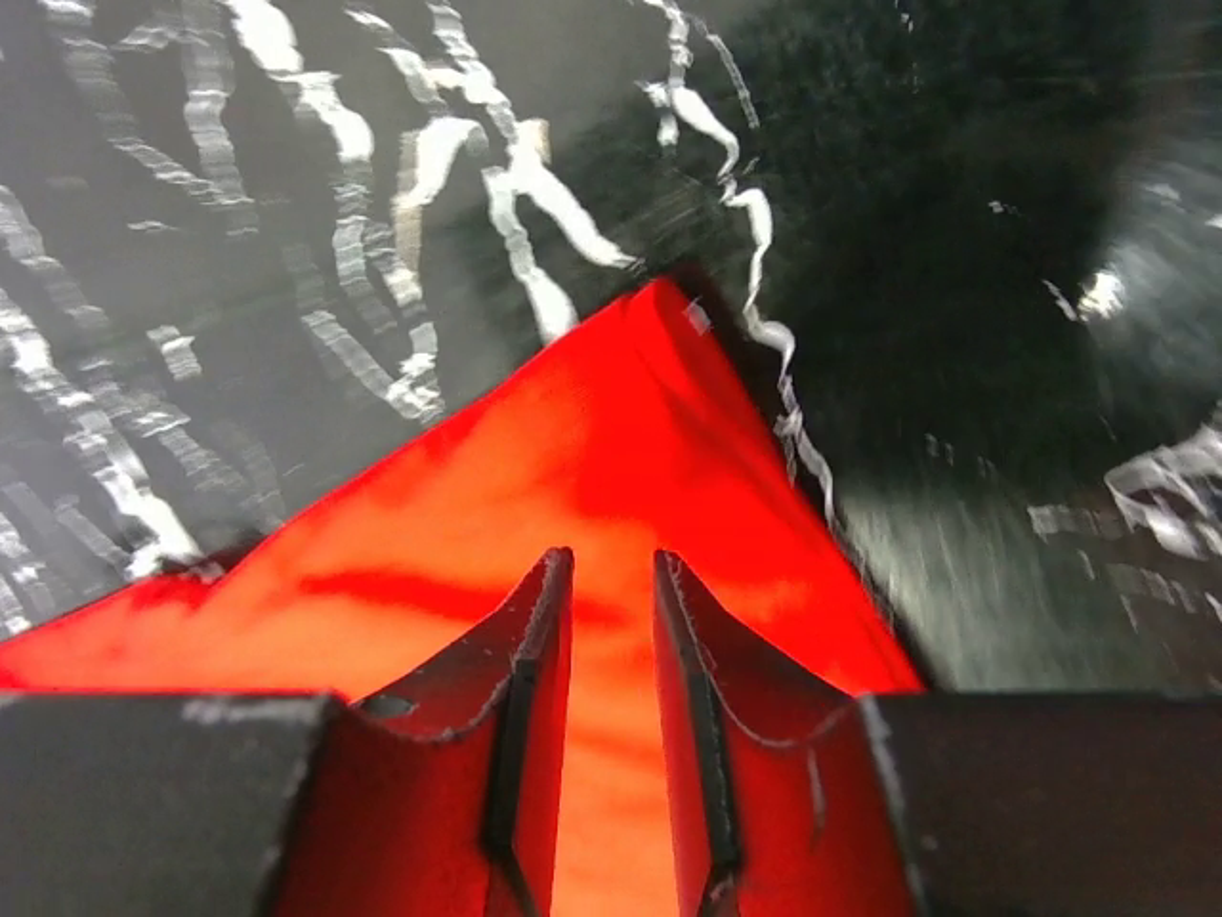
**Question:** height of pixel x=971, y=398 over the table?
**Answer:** 0 mm.

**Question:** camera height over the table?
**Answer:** 132 mm.

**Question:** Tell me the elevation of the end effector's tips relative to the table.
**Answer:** 24 mm.

